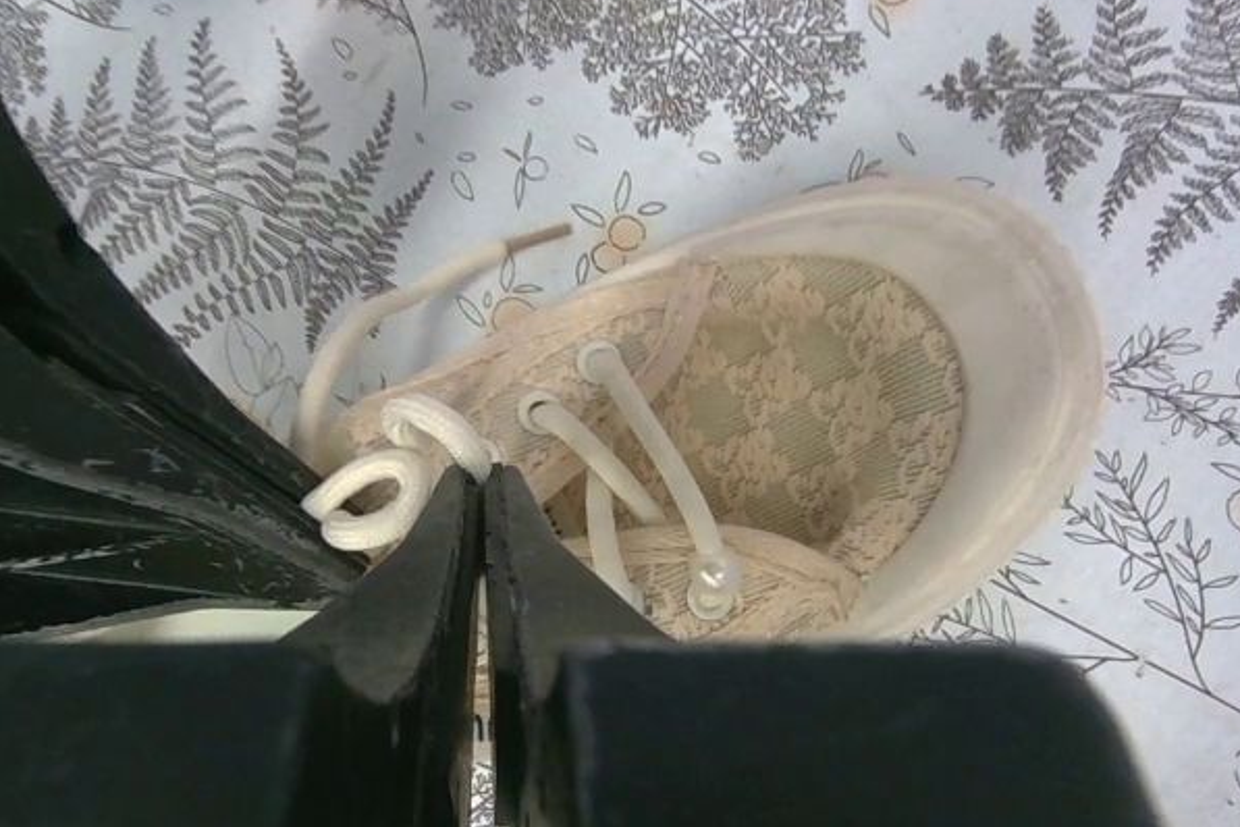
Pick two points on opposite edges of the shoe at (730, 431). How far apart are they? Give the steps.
Physical size: about 14.5 cm
Edge pixels: (315, 492), (1102, 378)
Size in pixels = sqrt((1102 - 315)^2 + (492 - 378)^2) = 795 px
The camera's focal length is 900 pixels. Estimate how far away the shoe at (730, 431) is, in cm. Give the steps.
Depth = focal length * physical size / size in pixels = 900 * 14.5 / 795 = 16.4 cm
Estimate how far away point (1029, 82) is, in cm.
21.4
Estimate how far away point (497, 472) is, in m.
0.139
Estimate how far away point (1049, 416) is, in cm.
15.9
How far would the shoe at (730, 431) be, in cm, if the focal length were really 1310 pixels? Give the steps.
Depth = focal length * physical size / size in pixels = 1310 * 14.5 / 795 = 23.9 cm
